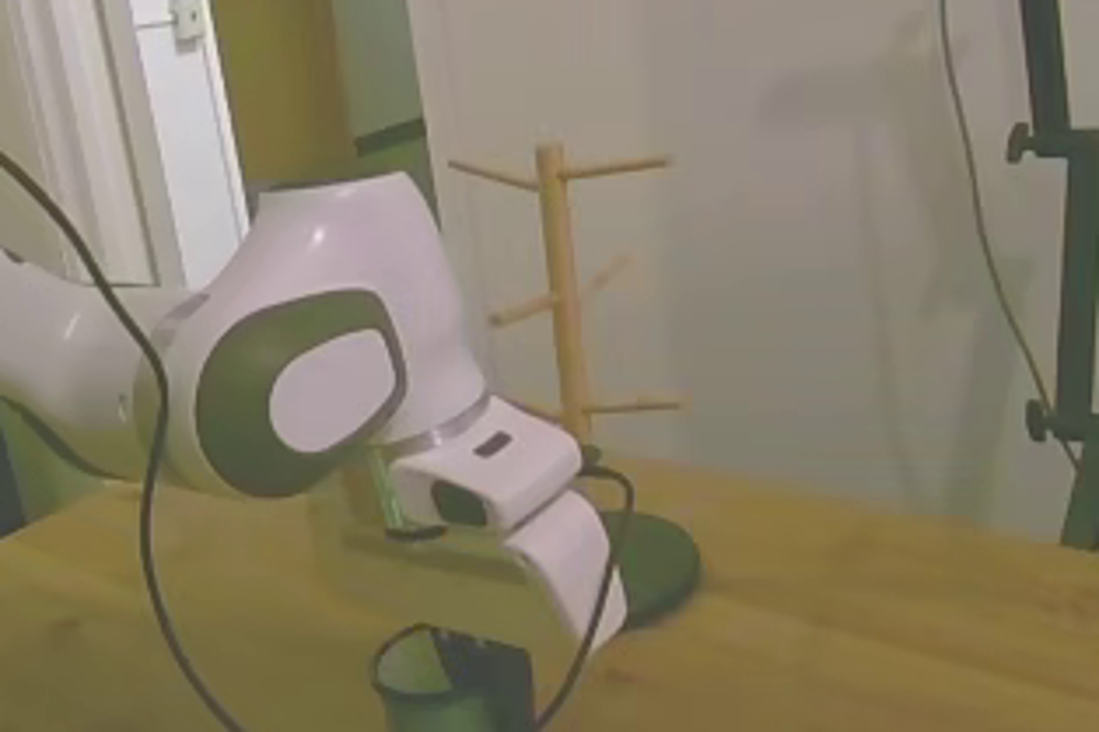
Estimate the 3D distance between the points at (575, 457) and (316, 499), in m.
0.17
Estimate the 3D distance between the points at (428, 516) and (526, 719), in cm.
15.8
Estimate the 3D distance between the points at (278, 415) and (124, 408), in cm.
8.2
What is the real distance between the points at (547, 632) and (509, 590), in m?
0.03
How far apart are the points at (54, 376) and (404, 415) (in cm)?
16.6
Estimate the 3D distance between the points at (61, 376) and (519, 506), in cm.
22.6
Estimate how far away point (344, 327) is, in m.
0.61
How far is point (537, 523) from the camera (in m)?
0.66
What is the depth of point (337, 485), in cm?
75.7
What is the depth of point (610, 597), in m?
0.67
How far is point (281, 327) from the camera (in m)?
0.59
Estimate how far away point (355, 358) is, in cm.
61.3
